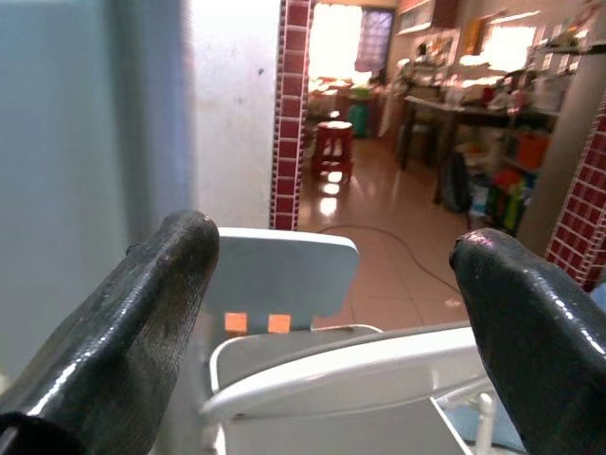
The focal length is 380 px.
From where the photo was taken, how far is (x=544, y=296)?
6.9cm

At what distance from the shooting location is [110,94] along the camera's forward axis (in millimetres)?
170

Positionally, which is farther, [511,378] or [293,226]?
[293,226]

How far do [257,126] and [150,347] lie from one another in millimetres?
859

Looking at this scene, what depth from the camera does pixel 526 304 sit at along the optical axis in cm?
7.2

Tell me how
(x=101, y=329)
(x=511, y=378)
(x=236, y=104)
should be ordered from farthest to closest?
(x=236, y=104) > (x=511, y=378) > (x=101, y=329)

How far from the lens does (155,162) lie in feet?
0.590

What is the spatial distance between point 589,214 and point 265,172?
0.876 m

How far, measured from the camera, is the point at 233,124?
0.882 m

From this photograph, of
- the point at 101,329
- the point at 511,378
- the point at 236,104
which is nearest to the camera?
the point at 101,329

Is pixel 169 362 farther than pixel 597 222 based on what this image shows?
No

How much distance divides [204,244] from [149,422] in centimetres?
4.0

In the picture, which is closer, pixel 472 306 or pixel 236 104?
pixel 472 306

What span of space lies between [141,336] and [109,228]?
154 millimetres

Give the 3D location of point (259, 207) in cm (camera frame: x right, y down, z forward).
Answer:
(-10.7, -4.0, 95.1)

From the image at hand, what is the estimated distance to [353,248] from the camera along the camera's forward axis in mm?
678

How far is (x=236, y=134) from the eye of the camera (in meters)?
0.889

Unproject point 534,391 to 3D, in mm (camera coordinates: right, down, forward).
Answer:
(44, 32, 72)

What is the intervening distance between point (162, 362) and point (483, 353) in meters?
0.071

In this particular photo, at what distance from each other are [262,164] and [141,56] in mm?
759

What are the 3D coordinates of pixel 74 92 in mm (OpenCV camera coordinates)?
(-101, -58, 169)

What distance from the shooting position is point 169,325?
72mm

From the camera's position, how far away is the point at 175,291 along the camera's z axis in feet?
0.245
